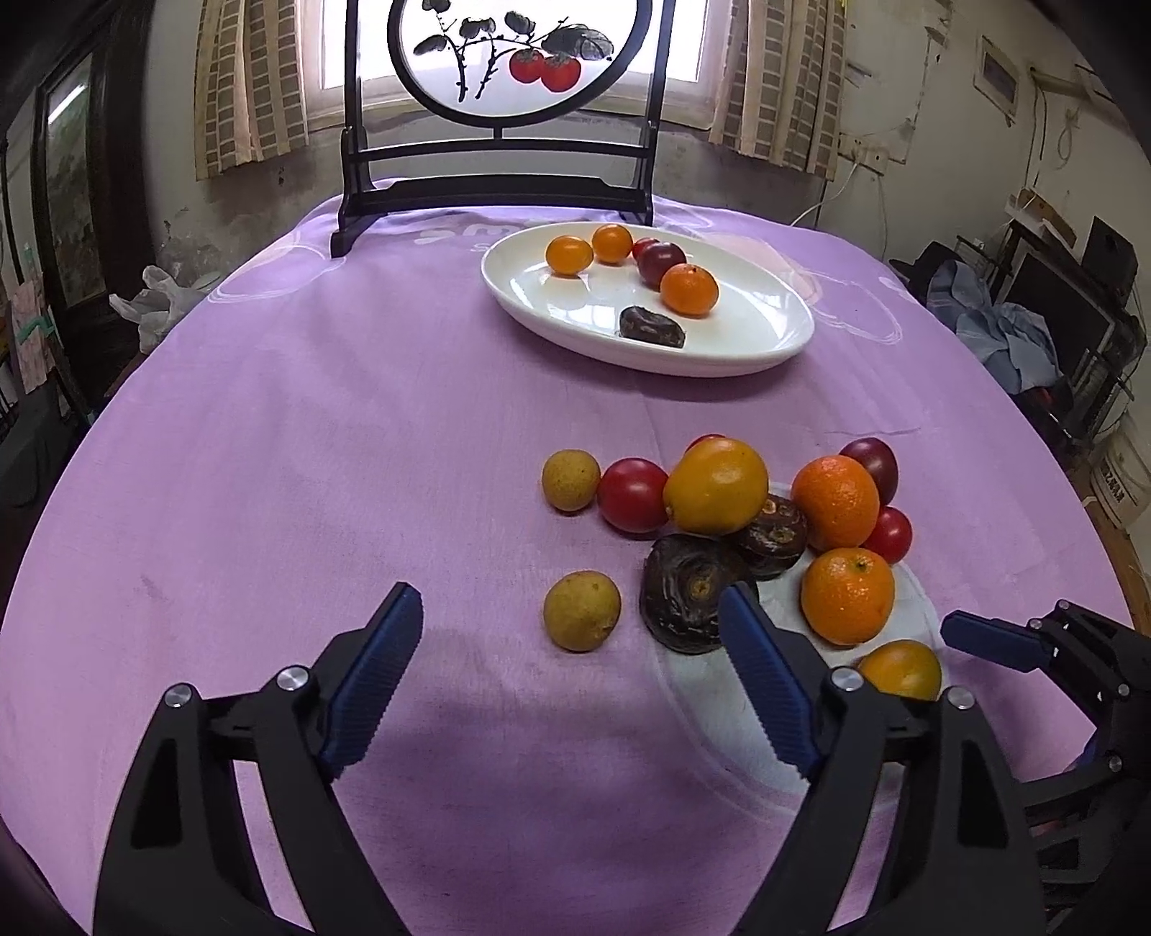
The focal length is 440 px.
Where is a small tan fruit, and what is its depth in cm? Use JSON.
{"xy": [580, 611], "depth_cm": 14.0}
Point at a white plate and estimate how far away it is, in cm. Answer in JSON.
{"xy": [720, 364], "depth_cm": 22.7}
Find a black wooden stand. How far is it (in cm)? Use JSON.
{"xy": [496, 195], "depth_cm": 43.5}
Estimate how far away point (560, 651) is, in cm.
15.0
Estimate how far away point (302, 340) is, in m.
0.263
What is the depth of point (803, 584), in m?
0.163
